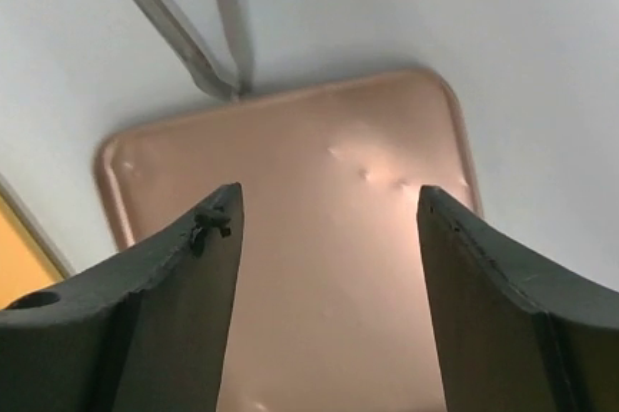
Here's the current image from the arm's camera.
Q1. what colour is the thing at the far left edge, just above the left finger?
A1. Yellow-orange

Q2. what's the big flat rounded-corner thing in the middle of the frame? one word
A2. Tray

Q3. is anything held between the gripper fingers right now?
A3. No, the fingers are open with nothing gripped between them.

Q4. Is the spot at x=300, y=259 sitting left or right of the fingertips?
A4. Left.

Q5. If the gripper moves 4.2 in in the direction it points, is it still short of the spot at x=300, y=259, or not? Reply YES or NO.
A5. NO.

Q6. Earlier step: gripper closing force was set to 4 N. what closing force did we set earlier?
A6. 4 N

